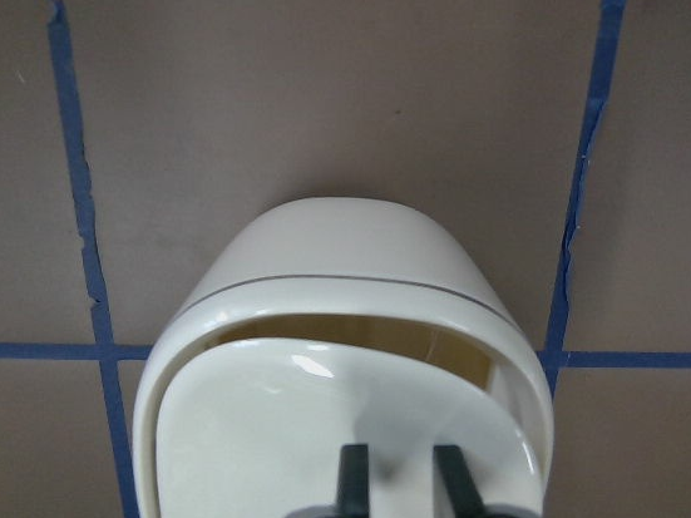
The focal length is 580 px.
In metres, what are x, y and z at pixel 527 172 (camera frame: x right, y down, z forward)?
(0.088, -0.042, 0.278)

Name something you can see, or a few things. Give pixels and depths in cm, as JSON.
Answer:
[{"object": "lid", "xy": [269, 435], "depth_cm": 16.3}, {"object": "trash can", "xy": [344, 272], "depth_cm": 16.9}]

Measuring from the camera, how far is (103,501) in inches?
14.00

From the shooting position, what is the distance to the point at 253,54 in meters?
0.262

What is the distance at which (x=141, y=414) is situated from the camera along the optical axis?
170 mm

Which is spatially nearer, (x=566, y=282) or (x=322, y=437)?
(x=322, y=437)

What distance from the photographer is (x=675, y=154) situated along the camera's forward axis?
0.274m

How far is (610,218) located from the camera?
0.938ft

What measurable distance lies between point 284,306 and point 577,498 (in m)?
0.286

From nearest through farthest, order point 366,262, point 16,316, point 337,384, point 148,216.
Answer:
point 337,384 → point 366,262 → point 148,216 → point 16,316

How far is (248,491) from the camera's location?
172mm

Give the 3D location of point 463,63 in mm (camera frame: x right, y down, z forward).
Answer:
(53, -88, 261)

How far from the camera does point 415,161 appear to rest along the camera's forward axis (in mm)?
278

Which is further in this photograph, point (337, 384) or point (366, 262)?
point (366, 262)

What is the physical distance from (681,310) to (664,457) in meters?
0.098

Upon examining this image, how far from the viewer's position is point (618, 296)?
0.988ft

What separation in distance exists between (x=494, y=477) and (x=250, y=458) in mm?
71

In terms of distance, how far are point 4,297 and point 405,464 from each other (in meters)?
0.247
